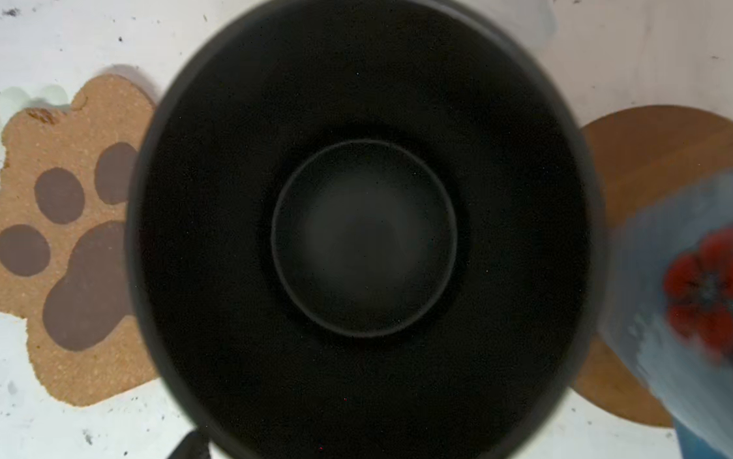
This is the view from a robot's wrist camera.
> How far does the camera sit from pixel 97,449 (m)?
0.180 m
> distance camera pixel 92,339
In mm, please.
175 mm
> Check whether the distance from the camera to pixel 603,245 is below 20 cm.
Yes
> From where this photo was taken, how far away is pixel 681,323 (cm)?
10.2 cm
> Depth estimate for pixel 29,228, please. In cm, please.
17.5 cm
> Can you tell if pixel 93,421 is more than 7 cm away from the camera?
Yes
